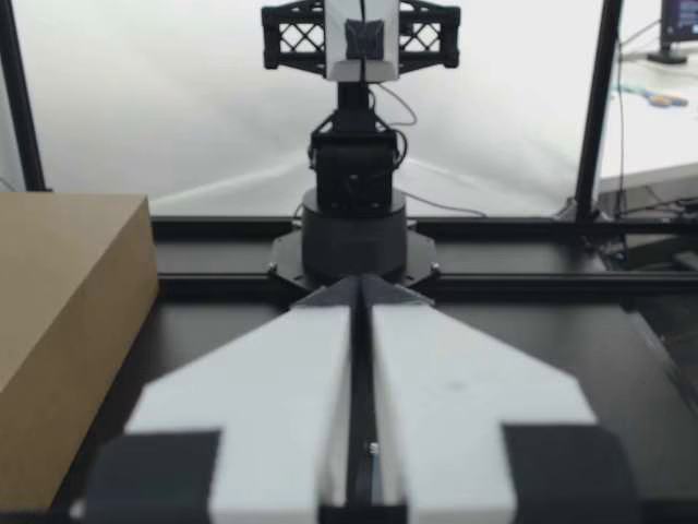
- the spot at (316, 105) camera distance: 105.3 centimeters
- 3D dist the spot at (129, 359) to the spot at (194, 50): 45.8 centimeters
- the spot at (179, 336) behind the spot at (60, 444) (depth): 18.7 centimeters
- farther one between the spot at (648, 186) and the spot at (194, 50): the spot at (648, 186)
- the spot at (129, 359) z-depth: 68.3 centimeters
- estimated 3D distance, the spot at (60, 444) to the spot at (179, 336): 20.1 centimeters
